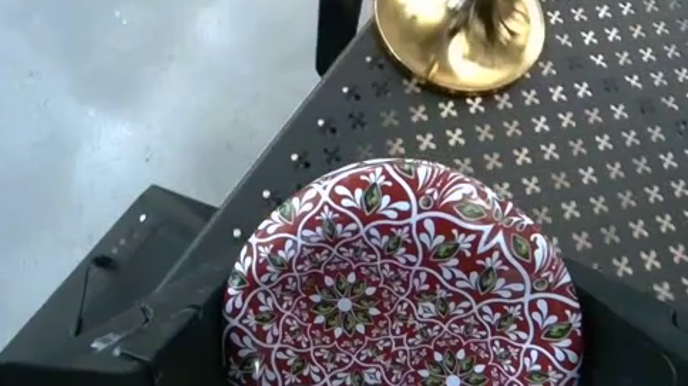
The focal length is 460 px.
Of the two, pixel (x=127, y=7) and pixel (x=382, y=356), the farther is pixel (x=127, y=7).
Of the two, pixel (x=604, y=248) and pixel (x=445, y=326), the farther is pixel (x=604, y=248).
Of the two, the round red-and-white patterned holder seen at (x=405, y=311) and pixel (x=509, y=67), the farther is pixel (x=509, y=67).
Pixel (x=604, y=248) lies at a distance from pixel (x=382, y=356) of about nine centimetres.
